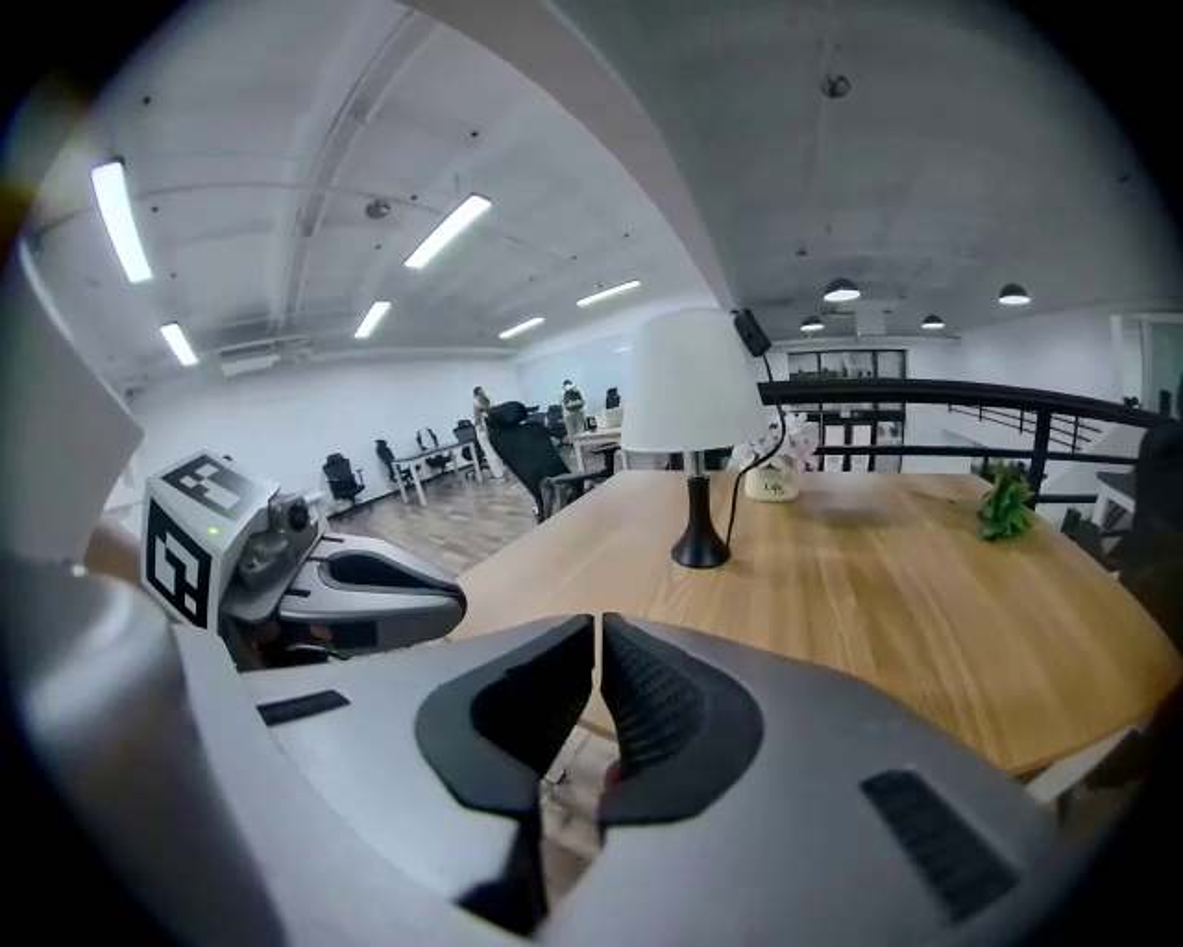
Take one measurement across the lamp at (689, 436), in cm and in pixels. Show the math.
True size ≈ 15.0 cm
Edges: (623, 429), (739, 442)
Apparent size = √((739 − 623)² + (442 − 429)²) = 117 px
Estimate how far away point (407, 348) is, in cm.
500.5
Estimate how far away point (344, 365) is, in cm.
425.5
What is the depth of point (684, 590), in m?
0.387
